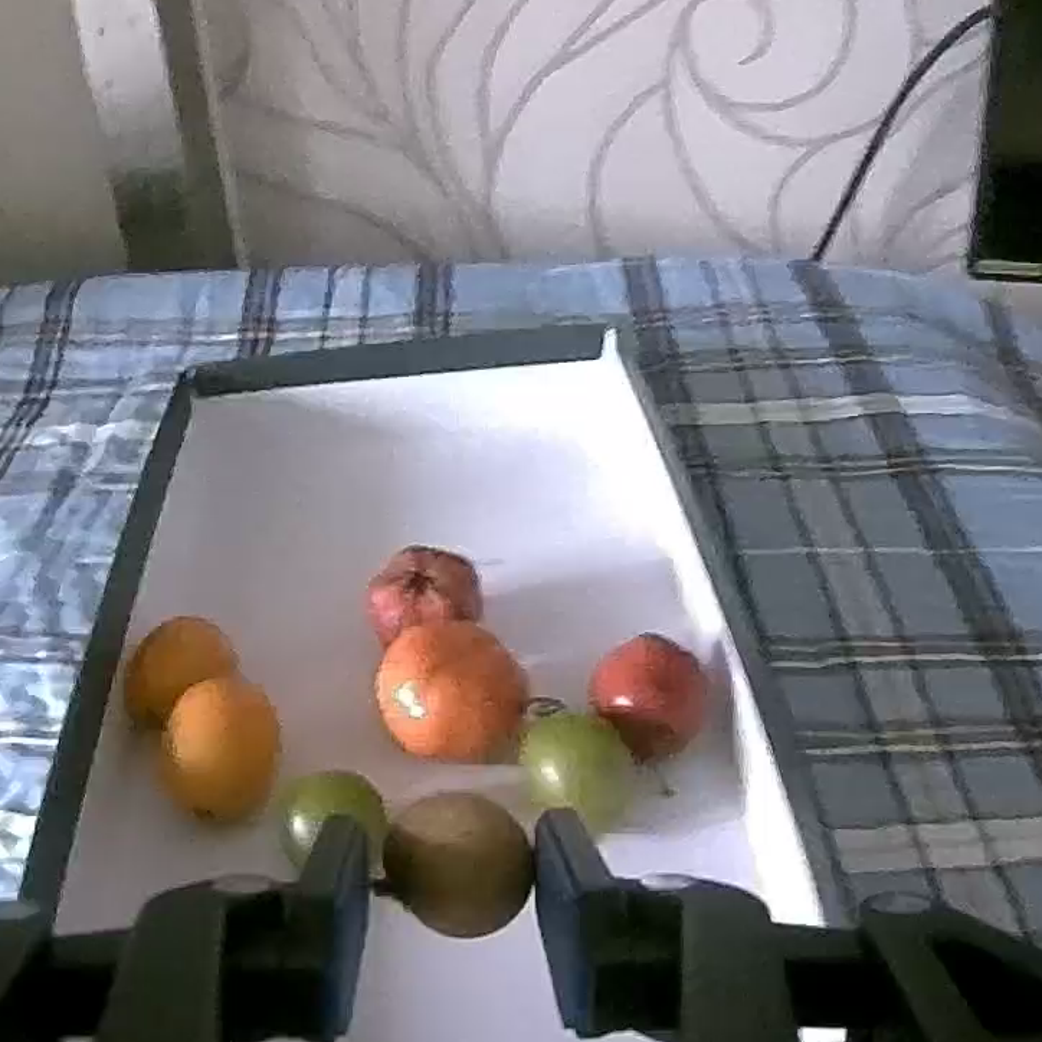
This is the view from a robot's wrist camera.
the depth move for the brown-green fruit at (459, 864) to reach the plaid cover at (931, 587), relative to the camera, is farther
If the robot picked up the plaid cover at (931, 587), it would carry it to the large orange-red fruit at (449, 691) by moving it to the left in the frame.
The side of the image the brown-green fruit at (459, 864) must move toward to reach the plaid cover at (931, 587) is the right.
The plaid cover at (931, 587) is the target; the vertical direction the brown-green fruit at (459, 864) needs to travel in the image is up.
